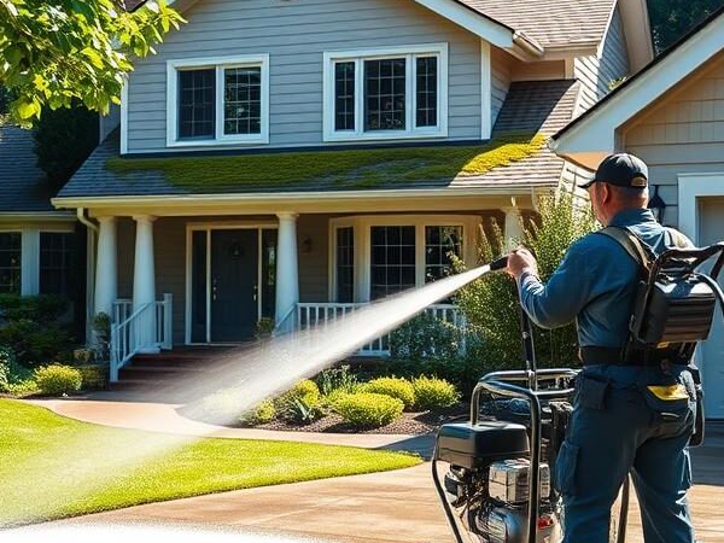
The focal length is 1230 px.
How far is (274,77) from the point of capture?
21711 mm

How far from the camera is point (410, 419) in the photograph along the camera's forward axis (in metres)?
15.4

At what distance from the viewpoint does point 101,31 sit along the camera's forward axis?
907cm

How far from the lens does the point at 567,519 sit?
4848 mm

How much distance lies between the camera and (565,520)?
4.87 meters

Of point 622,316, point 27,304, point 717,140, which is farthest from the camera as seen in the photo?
point 27,304

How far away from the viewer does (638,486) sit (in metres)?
5.01

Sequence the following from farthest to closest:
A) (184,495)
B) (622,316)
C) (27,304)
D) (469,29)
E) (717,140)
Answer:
(27,304) → (469,29) → (717,140) → (184,495) → (622,316)

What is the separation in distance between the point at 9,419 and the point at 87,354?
6.12 meters

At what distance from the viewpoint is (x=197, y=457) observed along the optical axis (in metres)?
11.9

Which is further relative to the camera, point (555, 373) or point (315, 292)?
point (315, 292)

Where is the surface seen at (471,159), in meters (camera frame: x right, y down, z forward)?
(1.74, -1.77, 19.71)

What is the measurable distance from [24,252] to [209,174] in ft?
21.6

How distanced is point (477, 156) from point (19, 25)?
1219 centimetres

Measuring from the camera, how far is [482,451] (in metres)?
5.33

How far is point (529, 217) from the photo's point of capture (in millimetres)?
19922

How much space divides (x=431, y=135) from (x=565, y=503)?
1615 centimetres

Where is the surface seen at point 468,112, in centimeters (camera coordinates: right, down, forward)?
(176, -262, 2049)

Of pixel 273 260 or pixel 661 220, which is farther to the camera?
pixel 273 260

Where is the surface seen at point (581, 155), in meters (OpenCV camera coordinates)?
(2.56, -1.36, 14.49)

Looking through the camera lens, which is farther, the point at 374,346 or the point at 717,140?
the point at 374,346

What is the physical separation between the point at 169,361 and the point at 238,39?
19.2ft

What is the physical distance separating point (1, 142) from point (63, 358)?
8876 mm
